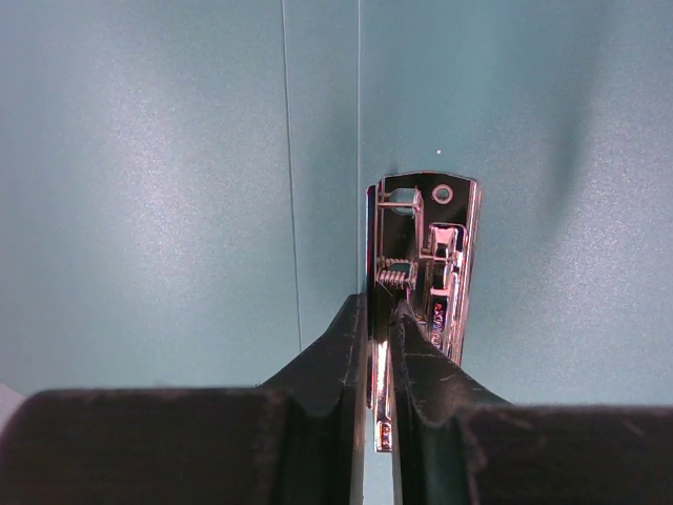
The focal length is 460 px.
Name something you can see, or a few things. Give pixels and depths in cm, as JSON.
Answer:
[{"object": "metal clip", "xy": [434, 253], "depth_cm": 13.9}]

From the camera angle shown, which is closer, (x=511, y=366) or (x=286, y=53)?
(x=286, y=53)

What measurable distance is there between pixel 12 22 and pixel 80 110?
1.16 inches

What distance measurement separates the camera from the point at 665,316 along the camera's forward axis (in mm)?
136

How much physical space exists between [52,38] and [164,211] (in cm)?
5.9

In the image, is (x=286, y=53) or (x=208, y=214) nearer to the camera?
(x=286, y=53)

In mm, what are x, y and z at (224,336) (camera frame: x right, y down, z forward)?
(-41, 31, 173)

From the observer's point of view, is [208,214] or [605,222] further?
[208,214]

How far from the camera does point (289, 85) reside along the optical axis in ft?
0.437

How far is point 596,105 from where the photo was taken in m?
0.118

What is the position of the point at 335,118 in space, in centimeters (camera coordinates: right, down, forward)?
(0.0, -3.9, 13.4)

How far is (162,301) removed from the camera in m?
0.172

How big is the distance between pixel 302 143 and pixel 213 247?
49 millimetres

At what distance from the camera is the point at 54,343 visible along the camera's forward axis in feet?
0.624

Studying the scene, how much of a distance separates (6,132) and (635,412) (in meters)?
0.188

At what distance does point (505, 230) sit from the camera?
0.447ft

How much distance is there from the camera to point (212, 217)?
15.5cm

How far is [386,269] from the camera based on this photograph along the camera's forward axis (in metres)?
0.143
